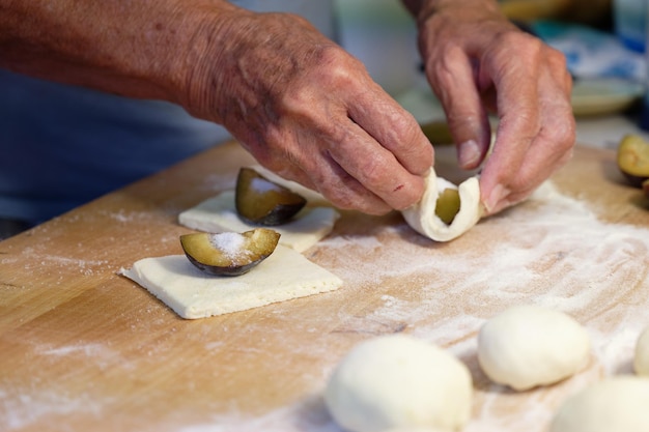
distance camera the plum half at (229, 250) About 522 millimeters from the camera.
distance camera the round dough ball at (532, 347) About 444 millimeters from the camera.
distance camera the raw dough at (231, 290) About 515 millimeters from the camera.
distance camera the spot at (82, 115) About 706 millimeters from the camera.
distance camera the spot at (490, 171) About 574 millimeters from the camera.
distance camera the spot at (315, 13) About 766 millimeters from the camera.
